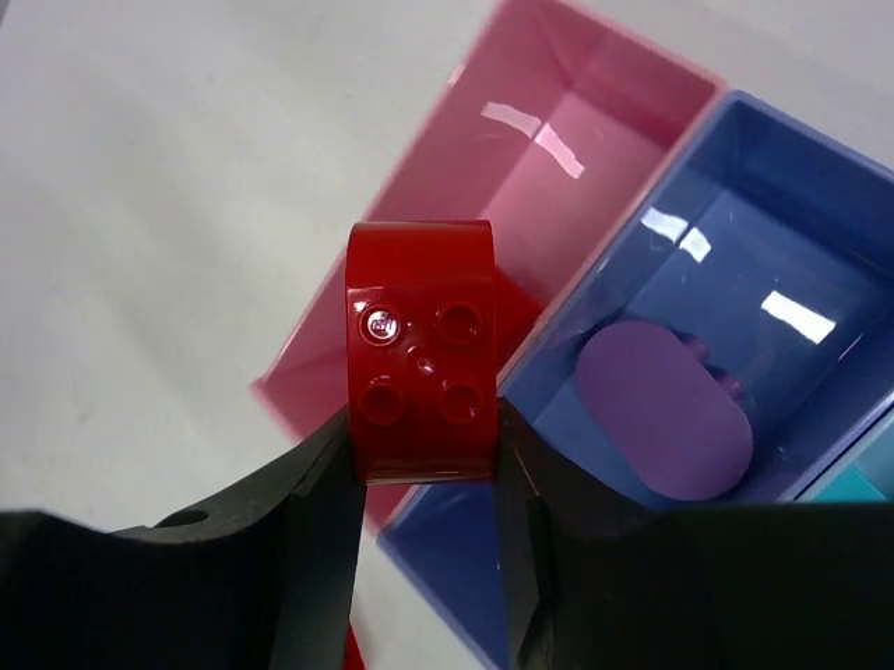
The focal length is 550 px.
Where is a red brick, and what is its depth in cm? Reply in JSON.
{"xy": [422, 349], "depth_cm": 11.6}
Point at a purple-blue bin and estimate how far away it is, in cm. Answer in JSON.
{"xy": [760, 224], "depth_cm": 19.3}
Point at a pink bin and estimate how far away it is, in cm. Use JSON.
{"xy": [559, 126], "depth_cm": 22.7}
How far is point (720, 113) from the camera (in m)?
0.14
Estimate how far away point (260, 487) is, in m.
0.09
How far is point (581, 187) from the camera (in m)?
0.22
